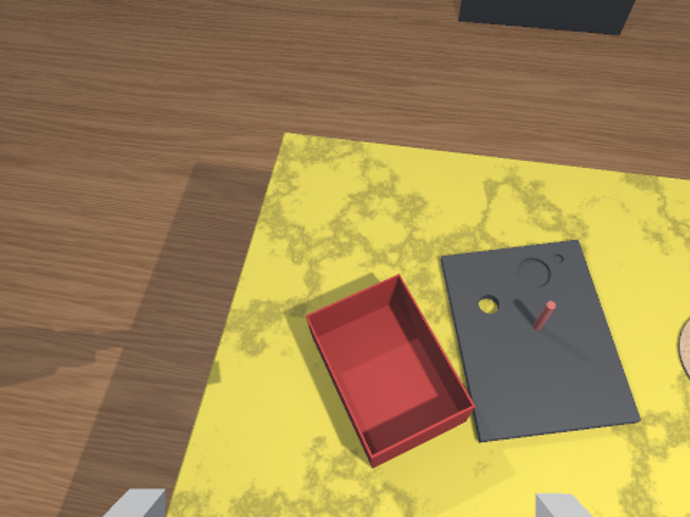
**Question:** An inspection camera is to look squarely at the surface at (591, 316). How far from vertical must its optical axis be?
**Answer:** About 0 degrees

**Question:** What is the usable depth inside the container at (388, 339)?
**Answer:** About 5.2 cm

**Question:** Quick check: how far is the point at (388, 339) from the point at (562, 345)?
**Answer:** About 14.9 cm

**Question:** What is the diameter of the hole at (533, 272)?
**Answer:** About 3.1 cm

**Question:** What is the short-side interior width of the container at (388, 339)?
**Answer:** About 8.3 cm

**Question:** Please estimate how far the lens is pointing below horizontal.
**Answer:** About 62 degrees

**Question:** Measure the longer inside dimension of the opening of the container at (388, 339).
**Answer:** About 12.0 cm

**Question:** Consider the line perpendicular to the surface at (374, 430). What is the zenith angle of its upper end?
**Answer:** About 0 degrees

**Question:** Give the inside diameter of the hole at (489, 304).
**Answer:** About 1.9 cm

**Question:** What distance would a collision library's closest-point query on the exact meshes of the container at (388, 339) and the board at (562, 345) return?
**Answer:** About 0.7 cm

